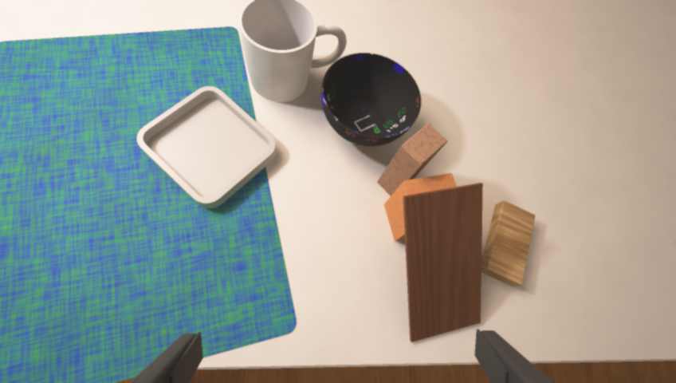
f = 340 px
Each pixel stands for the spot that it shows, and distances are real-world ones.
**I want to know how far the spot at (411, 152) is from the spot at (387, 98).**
about 5 inches

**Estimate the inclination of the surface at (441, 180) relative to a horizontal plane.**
about 0 degrees

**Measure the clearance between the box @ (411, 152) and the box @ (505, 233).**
about 4 inches

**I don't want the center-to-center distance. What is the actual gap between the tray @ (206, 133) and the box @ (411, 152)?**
about 5 inches

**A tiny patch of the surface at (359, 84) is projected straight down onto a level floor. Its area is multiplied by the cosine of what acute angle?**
about 53 degrees

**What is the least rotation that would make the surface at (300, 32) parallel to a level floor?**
about 88 degrees

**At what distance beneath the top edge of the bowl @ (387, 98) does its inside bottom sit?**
about 2 inches

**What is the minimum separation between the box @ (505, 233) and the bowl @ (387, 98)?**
about 5 inches

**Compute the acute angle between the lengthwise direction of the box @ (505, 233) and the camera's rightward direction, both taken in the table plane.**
about 66 degrees

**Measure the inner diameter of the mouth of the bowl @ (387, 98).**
about 4 inches

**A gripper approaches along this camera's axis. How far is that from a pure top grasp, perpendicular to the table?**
about 23 degrees

